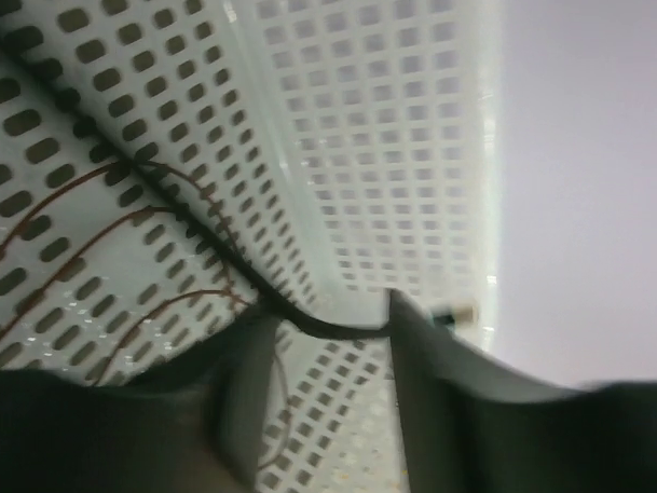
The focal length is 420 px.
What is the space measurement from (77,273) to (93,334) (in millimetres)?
25

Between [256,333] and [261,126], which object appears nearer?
[256,333]

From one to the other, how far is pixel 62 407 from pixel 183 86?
0.154 metres

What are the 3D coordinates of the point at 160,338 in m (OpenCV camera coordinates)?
(-0.072, 0.039, 0.180)

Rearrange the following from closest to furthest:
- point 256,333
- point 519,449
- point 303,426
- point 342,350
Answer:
point 519,449 < point 256,333 < point 303,426 < point 342,350

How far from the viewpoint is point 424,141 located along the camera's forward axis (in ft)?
0.611

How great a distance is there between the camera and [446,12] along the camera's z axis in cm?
14.7

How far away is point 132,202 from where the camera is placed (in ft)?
0.518

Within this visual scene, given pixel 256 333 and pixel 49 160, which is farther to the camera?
pixel 49 160

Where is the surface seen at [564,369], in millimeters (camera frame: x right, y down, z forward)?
(172, 89, 304)

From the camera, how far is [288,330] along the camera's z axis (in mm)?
248

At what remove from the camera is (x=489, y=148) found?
0.592 ft

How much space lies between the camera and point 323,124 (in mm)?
197

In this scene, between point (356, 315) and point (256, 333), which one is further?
point (356, 315)

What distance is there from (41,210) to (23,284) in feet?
0.079

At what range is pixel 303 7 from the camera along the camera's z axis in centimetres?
16.2

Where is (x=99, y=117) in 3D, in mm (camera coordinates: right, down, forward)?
(-78, -44, 143)

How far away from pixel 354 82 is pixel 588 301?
0.614 ft

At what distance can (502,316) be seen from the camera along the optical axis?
11.68 inches

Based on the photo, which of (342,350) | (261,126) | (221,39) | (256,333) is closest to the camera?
(256,333)

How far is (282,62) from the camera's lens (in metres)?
0.181

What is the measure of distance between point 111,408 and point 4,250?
11.4cm

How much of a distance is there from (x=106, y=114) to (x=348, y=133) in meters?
0.101
